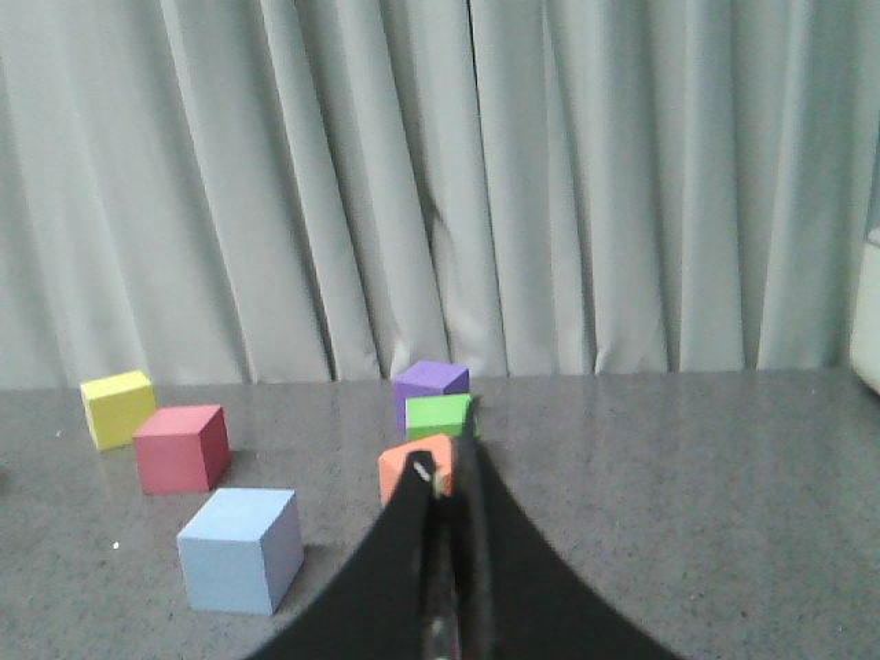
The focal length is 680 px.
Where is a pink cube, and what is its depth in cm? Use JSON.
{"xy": [182, 446], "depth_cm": 60.1}
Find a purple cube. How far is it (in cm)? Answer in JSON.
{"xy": [426, 378], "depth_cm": 68.4}
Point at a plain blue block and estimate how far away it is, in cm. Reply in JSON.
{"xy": [239, 546], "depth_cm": 43.9}
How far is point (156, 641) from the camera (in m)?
0.44
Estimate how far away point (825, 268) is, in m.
0.76
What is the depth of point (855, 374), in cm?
76.9
